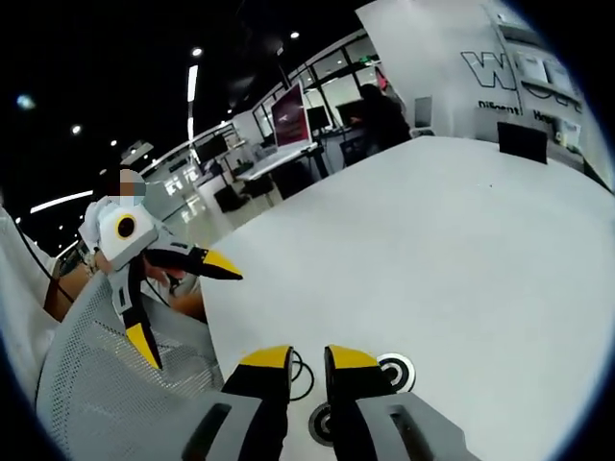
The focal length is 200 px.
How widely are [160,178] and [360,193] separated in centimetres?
533.8

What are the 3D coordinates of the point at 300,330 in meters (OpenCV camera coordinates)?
(-0.011, 0.096, 0.215)

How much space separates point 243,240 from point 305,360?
0.346m

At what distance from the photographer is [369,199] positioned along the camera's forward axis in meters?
0.422

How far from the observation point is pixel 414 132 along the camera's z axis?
1.556 m

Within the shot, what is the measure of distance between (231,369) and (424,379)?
0.203 metres

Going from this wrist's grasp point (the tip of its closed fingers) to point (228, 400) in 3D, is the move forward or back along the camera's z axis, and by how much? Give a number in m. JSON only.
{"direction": "back", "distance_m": 0.078}

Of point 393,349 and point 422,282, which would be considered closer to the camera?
point 393,349

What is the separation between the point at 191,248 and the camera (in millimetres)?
211

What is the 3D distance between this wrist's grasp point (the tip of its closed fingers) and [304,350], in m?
0.083

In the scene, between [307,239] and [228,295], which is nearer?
[228,295]

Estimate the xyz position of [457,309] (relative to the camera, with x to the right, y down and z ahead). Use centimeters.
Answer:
(15.2, 6.6, 16.1)

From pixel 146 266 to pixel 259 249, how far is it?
0.738 ft

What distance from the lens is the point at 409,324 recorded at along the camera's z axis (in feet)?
0.572

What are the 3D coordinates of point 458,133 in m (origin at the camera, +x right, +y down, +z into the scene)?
(1.675, -1.258, 1.563)

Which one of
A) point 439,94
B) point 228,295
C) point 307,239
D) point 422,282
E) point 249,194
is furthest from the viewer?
point 249,194

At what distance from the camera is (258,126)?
4.532 m

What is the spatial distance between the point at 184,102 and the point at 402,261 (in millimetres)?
4399

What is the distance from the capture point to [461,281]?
0.184 metres

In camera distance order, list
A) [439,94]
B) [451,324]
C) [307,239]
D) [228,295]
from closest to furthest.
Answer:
1. [451,324]
2. [228,295]
3. [307,239]
4. [439,94]

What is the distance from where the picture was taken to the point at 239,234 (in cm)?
50.3

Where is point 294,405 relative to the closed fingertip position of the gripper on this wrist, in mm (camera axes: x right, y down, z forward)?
(-18, 84, 18)

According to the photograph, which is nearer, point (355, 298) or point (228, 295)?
point (355, 298)

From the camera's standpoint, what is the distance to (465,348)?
127 mm

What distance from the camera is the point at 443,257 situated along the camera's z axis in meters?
0.223

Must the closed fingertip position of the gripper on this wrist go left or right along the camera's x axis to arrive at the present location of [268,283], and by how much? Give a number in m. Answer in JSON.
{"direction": "left", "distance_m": 0.067}

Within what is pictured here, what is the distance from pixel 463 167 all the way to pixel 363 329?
0.534m
